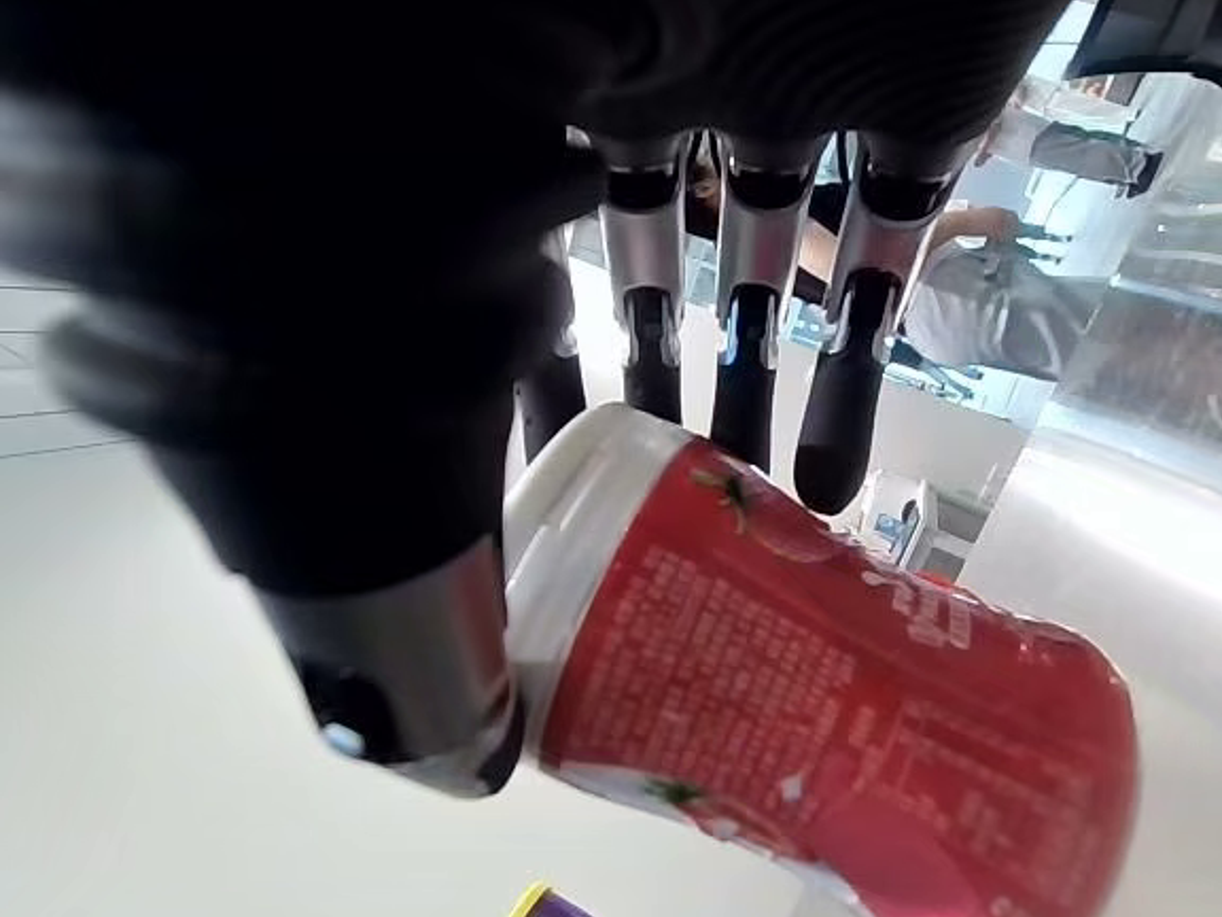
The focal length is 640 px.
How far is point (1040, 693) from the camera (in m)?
0.093
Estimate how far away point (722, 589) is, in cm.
9.4
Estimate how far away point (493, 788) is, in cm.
8.5
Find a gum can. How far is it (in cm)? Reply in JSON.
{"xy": [849, 707], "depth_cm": 9.1}
